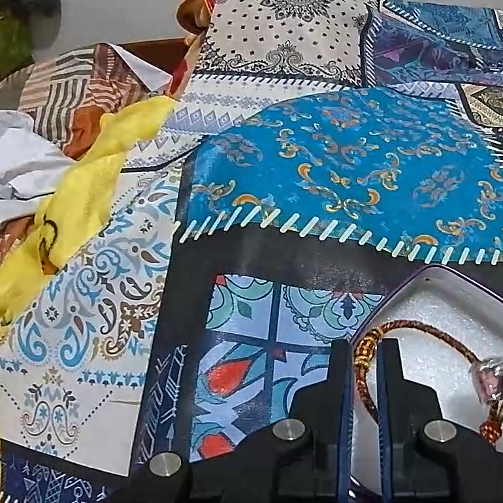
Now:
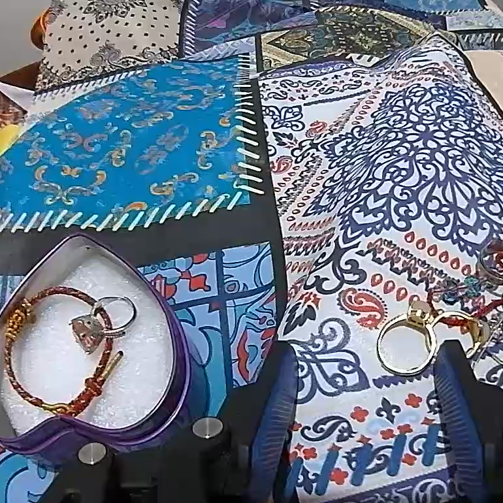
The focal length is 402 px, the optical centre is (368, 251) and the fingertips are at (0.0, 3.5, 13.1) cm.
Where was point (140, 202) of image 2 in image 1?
[428, 236]
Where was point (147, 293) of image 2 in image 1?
out of view
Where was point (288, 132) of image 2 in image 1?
out of view
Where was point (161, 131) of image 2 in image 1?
[433, 166]
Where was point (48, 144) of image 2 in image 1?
[299, 139]
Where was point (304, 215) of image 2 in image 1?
out of view
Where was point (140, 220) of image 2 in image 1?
[435, 255]
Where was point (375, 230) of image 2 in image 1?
out of view
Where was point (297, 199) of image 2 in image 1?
out of view
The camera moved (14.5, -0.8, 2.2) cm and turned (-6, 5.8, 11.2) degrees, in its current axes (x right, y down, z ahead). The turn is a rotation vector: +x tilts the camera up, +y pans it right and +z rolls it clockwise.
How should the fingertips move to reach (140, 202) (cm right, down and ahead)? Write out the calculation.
In image 1: (428, 236)
Lens distortion: too large to triangulate
Estimated depth ≈ 21.1 cm
Right of the camera ≈ -13.6 cm
Down from the camera ≈ -2.9 cm
Offset = (right, down, depth) - fingertips = (-13.6, -2.9, 21.1) - (0.0, 3.5, 13.1) = (-13.6, -6.4, 8.0) cm
Would closing now pinch that exact spot? no
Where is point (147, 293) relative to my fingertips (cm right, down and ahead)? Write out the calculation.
In image 1: out of view, so can't triangulate
Estimated depth ≈ 14.5 cm
Right of the camera ≈ -8.9 cm
Down from the camera ≈ 1.7 cm
Offset = (right, down, depth) - fingertips = (-8.9, 1.7, 14.5) - (0.0, 3.5, 13.1) = (-8.9, -1.8, 1.4) cm
Would closing now pinch that exact spot? no
